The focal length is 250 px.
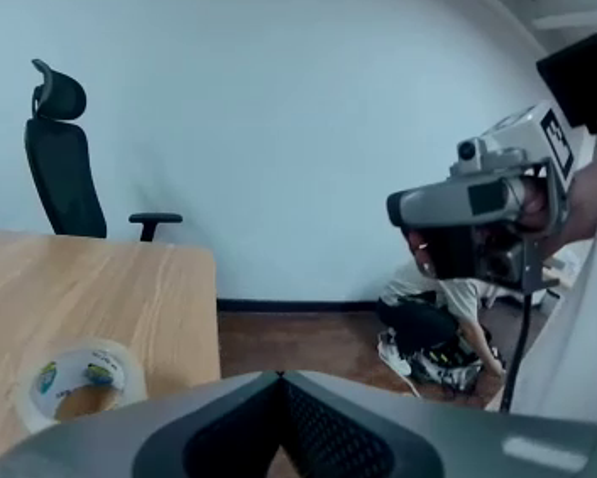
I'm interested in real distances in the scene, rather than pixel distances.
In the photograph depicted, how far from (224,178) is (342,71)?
0.858 m

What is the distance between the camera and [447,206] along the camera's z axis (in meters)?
0.156

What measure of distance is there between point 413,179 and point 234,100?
1.226m

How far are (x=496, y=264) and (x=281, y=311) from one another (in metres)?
1.573

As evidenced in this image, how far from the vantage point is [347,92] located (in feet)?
4.209

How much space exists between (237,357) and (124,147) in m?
1.201

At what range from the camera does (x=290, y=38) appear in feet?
3.554

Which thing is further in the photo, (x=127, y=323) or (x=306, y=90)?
(x=306, y=90)

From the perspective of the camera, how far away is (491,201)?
0.495 feet

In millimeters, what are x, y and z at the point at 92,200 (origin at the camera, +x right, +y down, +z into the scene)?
(-754, -146, 760)

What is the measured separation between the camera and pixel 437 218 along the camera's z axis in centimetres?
15.8

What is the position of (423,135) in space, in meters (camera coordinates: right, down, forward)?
(0.821, -0.665, 1.535)

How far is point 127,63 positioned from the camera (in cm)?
89.7

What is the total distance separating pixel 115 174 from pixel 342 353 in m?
1.551

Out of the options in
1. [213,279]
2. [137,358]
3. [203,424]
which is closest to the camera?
[203,424]

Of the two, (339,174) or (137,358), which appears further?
(339,174)

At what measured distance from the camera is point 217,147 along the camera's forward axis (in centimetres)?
120.2

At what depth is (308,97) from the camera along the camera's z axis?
4.053ft

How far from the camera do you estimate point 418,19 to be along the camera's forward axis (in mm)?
1211

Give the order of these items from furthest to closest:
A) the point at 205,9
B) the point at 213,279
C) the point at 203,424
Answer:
the point at 205,9 > the point at 213,279 > the point at 203,424

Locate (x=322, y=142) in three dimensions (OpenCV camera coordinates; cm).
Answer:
(13.6, -52.9, 135.7)

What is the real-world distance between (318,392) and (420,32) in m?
1.903
